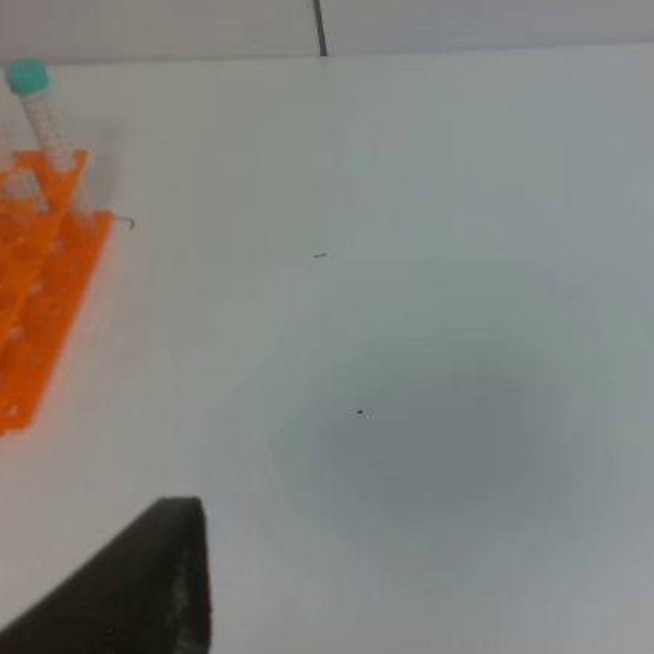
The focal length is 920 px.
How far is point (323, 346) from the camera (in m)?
0.48
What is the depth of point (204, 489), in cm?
42.9
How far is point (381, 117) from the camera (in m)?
0.62
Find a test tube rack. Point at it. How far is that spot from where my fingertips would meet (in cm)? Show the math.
Where the fingertips would meet: at (432, 553), depth: about 12.0 cm
Test tube rack: at (9, 263), depth: about 45.0 cm
Forward = object depth - fingertip depth = 45.0 - 12.0 = 33.0 cm
Right of the fingertips: about -19.7 cm
Down from the fingertips: about -5.9 cm
Total distance = sqrt(forward^2 + right^2 + down^2) = sqrt(33.0^2 + (-19.7)^2 + (-5.9)^2) = 38.9 cm
